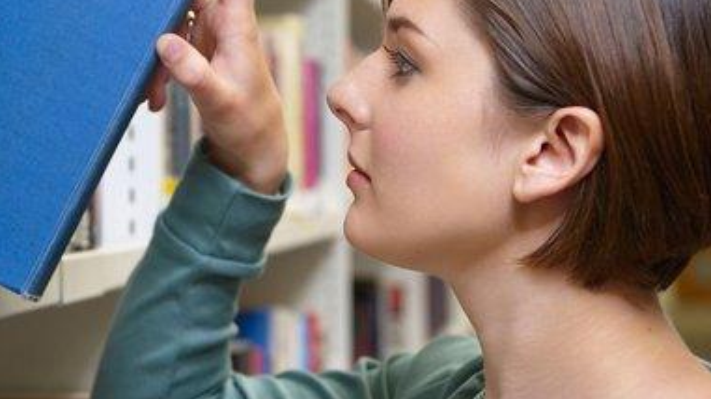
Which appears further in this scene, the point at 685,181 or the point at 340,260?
the point at 340,260

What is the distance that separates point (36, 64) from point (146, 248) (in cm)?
37

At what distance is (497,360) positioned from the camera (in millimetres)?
1141

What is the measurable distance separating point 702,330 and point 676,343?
12860mm

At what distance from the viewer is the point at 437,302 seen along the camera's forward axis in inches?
142

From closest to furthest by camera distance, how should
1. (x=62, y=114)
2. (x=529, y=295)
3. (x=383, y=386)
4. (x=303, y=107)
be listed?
(x=62, y=114) < (x=529, y=295) < (x=383, y=386) < (x=303, y=107)

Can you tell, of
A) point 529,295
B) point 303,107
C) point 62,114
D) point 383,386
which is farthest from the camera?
point 303,107

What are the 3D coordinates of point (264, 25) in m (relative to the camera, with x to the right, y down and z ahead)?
(-0.14, -0.27, 2.21)

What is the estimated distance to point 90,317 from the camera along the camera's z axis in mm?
1438

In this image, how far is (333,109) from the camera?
116 cm

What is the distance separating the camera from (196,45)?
47.3 inches

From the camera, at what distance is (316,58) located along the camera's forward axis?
7.78 ft

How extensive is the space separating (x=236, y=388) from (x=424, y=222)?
34cm

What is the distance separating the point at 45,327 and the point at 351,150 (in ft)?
1.51

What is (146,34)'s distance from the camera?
0.95 meters

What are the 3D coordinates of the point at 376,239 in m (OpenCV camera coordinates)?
(0.02, 0.03, 1.11)

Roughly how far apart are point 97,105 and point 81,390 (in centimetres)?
56

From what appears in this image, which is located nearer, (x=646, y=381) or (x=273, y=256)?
(x=646, y=381)

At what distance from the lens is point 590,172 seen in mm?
1067

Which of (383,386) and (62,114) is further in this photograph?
(383,386)

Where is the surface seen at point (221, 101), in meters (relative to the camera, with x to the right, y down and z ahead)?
(-0.11, -0.08, 1.16)

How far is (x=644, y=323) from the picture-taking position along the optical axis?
3.66 ft

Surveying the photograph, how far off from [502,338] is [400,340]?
2.01m
